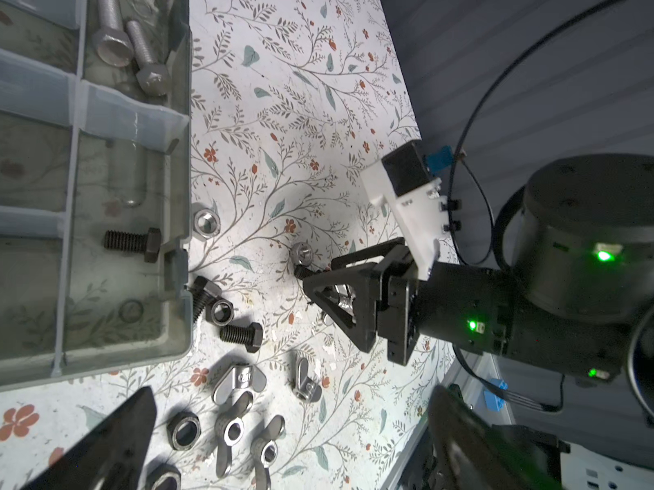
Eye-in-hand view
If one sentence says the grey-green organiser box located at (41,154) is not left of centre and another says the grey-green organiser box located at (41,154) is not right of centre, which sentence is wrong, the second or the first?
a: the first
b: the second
a
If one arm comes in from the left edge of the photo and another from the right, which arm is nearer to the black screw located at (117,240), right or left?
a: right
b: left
b
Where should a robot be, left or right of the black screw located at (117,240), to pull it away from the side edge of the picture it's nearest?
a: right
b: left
a
